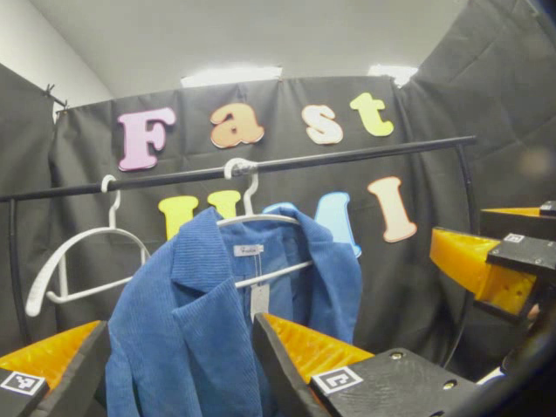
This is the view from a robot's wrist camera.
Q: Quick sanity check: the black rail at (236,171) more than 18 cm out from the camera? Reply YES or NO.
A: YES
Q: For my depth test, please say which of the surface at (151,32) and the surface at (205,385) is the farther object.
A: surface at (151,32)
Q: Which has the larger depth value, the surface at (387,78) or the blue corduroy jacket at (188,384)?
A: surface at (387,78)
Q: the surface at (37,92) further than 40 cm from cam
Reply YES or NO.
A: YES
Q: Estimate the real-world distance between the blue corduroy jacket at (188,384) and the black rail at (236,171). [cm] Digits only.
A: 34.3
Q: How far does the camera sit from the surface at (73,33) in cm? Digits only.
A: 162.3
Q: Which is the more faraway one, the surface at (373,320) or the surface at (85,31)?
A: surface at (85,31)
